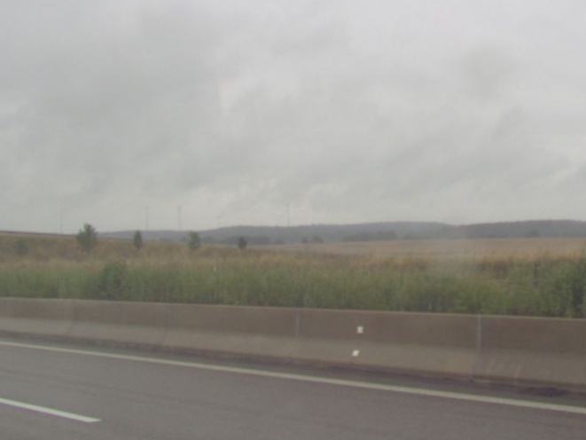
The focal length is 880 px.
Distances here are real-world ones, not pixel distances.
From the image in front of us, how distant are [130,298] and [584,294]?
10.3m

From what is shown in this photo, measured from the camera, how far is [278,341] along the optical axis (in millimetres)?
14193

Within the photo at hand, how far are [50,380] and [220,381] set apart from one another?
7.55 feet

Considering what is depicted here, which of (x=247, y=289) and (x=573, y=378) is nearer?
(x=573, y=378)

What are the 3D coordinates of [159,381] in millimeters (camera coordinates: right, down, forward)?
(-1792, 2125, 12118)

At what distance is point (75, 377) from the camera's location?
1232cm

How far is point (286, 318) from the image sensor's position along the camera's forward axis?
46.3ft

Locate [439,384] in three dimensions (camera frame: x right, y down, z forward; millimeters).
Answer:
(1950, 2124, 11575)

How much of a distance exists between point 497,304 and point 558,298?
0.83 metres

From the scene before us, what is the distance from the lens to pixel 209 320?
51.3 feet

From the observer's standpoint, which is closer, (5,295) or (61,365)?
(61,365)

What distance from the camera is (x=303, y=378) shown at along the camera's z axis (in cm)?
1341

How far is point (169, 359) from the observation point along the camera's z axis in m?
14.5

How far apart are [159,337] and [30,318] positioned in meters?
4.94

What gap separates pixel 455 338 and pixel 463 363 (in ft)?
1.22

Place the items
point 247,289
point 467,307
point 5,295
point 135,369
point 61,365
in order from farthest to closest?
point 5,295 → point 247,289 → point 61,365 → point 135,369 → point 467,307

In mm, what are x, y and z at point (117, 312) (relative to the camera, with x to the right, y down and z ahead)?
(-3428, 1787, 17820)

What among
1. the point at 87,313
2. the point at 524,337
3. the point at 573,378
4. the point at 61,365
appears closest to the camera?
the point at 573,378

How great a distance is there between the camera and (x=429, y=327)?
1198cm

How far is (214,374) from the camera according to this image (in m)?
12.9

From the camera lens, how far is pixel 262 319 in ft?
47.8

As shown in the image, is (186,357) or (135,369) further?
(186,357)

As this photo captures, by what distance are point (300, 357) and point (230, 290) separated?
3.02m
